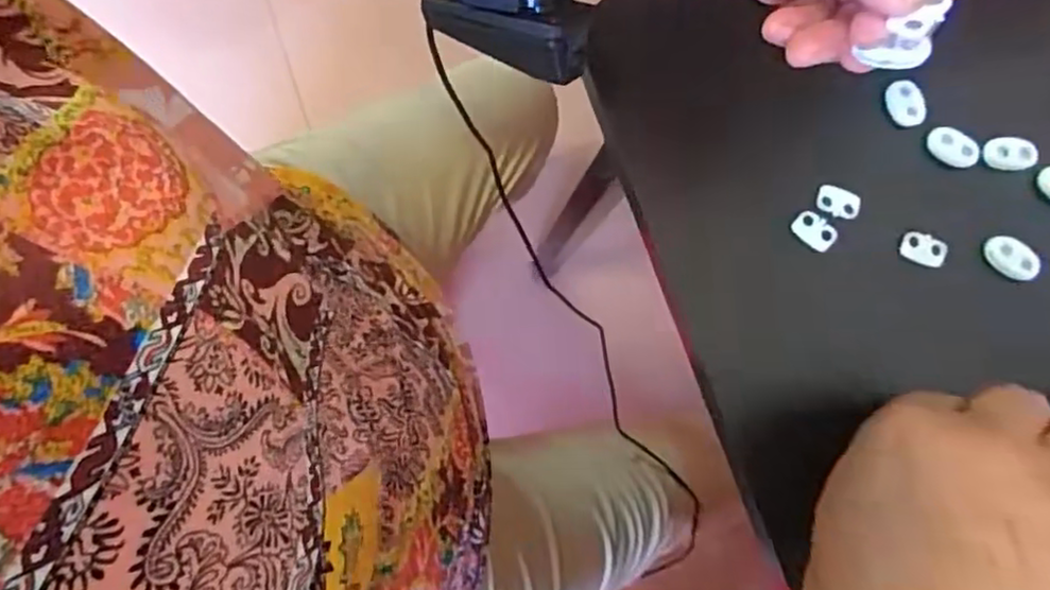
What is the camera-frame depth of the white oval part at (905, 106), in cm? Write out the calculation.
Edge pixels: (905, 79), (905, 128)
Physical size across the view ≈ 2.3 cm
Apparent size = 128 − 79 = 49 px
Focal length ≈ 700 px
Depth = focal length × physical size / apparent size = 700 × 2.3 / 49 = 32.9 cm
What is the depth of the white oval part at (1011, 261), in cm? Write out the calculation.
Edge pixels: (985, 242), (1038, 275)
Physical size across the view ≈ 2.8 cm
Apparent size = √((1038 − 985)² + (275 − 242)²) = 62 px
Depth = focal length × physical size / apparent size = 700 × 2.8 / 62 = 31.6 cm
